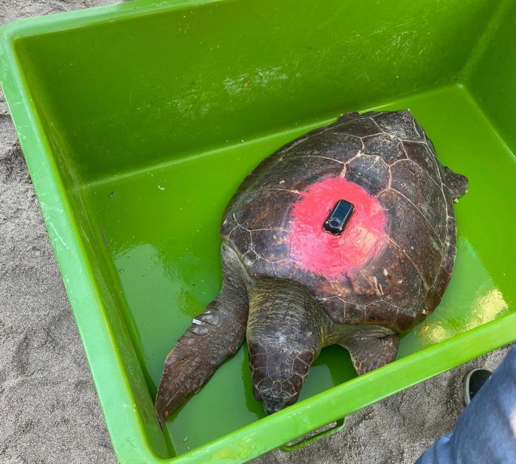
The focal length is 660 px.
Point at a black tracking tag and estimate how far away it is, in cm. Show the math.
Pixel: (338, 217)
Edges: (329, 232), (348, 201)
Apparent size = sqrt((348 - 329)^2 + (232 - 201)^2) = 36 px
Physical size ≈ 8.7 cm
Distance = focal length * physical size / apparent size = 660 * 8.7 / 36 = 159.5 cm
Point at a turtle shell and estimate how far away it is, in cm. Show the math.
Pixel: (377, 228)
Edges: (239, 188), (455, 249)
Apparent size = sqrt((455 - 239)^2 + (249 - 188)^2) = 224 px
Physical size ≈ 57.0 cm
Distance = focal length * physical size / apparent size = 660 * 57.0 / 224 = 167.9 cm
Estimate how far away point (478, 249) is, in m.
2.026
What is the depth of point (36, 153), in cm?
145.9
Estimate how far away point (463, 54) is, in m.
2.233
